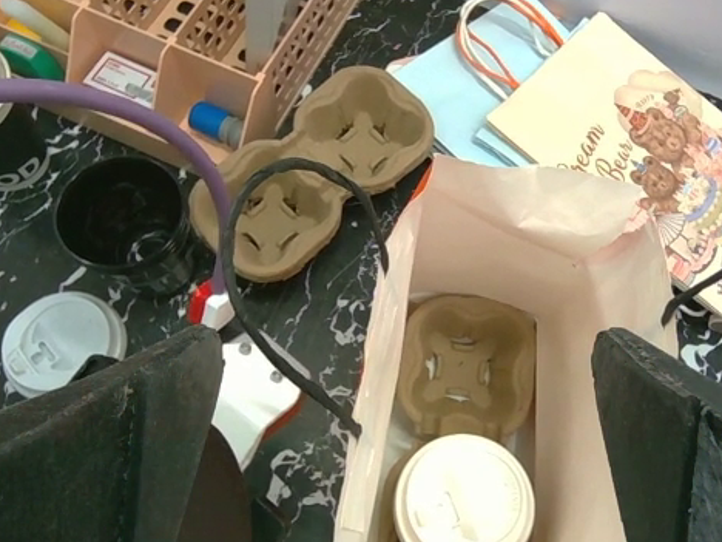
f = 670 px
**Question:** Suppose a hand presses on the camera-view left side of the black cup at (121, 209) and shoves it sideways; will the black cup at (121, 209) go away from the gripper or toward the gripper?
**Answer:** toward the gripper

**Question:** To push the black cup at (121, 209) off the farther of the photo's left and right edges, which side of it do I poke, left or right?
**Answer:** left

